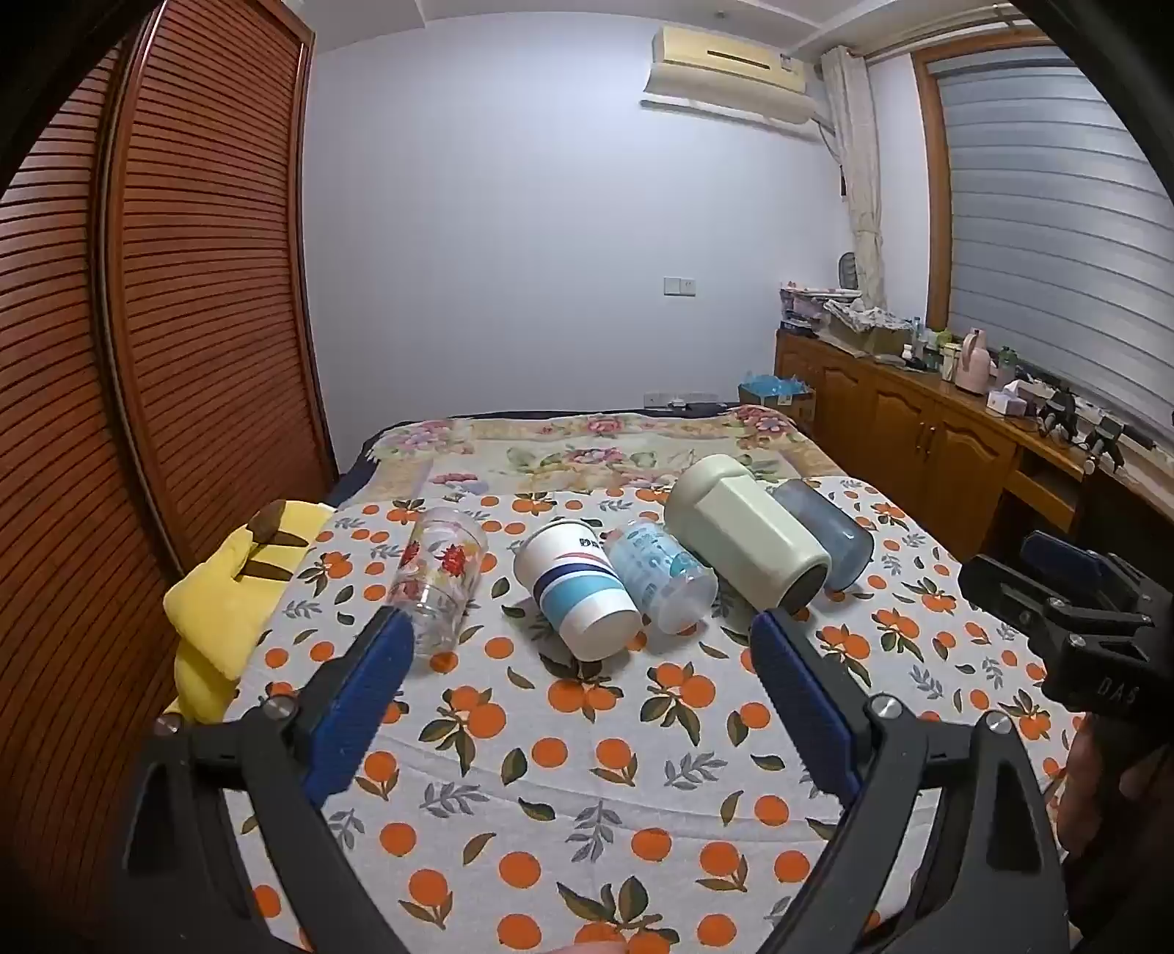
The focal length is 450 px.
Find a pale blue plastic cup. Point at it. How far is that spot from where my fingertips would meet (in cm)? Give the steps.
Where the fingertips would meet: pixel (582, 604), depth ≈ 13.1 cm
Pale blue plastic cup: pixel (663, 577), depth ≈ 30.1 cm
Forward = object depth - fingertip depth = 30.1 - 13.1 = 17.0 cm
Right of the fingertips ≈ 5.5 cm
Down from the fingertips ≈ 2.6 cm
Total distance = √(forward² + right² + down²) = √(17.0² + 5.5² + 2.6²) = 18.1 cm
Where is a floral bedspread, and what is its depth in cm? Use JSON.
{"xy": [587, 447], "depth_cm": 130.0}
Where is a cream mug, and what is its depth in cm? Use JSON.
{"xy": [743, 539], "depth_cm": 31.8}
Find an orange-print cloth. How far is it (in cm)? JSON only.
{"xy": [587, 772], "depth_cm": 21.6}
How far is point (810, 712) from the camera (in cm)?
7.3
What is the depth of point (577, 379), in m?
2.237
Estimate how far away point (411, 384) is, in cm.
211.6
